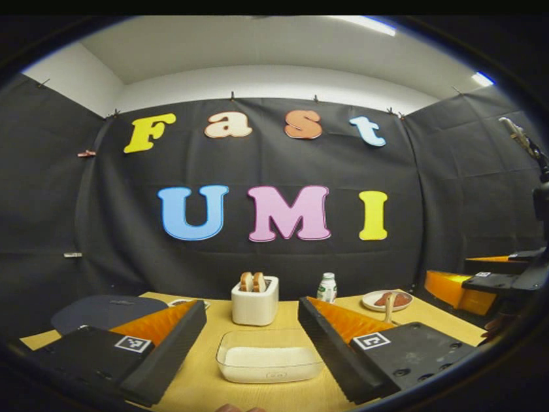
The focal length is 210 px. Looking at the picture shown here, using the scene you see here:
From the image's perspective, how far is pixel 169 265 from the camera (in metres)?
0.833

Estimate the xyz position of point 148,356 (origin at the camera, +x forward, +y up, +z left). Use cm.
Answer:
(5.3, -7.2, 5.1)

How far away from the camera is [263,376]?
238mm

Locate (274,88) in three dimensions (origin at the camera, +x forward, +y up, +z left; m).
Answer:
(1.085, 0.815, -0.025)

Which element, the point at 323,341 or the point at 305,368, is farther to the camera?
the point at 305,368

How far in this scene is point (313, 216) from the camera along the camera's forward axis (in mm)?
927

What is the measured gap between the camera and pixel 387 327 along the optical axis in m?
0.083

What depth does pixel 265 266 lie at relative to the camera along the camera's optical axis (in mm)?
902

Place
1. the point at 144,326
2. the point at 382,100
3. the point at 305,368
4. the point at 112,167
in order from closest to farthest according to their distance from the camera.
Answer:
the point at 144,326 → the point at 305,368 → the point at 112,167 → the point at 382,100

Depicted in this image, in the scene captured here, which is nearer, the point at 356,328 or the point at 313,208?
the point at 356,328

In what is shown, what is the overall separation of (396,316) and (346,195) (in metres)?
0.624

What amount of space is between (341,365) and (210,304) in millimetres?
884

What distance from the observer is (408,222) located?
859 mm

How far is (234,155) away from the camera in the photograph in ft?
3.076

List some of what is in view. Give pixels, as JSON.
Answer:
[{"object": "wooden table", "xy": [419, 318]}, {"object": "rice cooker", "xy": [105, 310]}]

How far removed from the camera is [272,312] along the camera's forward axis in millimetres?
578

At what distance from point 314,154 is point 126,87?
60.16 inches

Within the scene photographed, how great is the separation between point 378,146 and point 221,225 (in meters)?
0.904
